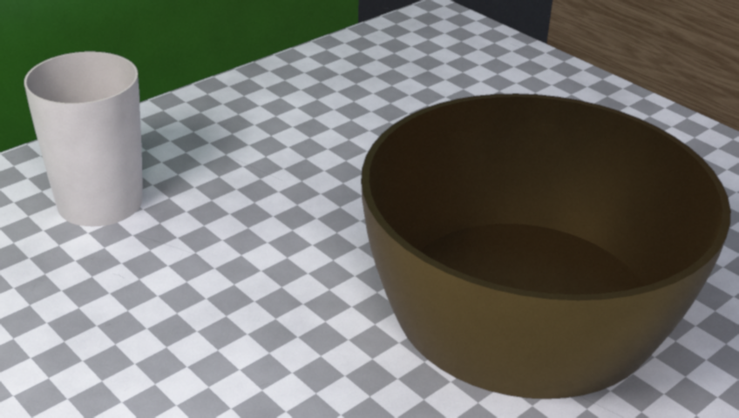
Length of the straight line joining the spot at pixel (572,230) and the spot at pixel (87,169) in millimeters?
331mm.
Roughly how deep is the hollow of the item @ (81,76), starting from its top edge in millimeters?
98mm.
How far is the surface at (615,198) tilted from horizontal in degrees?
74 deg.
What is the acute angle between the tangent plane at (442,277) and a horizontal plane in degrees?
87 deg.
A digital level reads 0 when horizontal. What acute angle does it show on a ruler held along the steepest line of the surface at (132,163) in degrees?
86 deg.
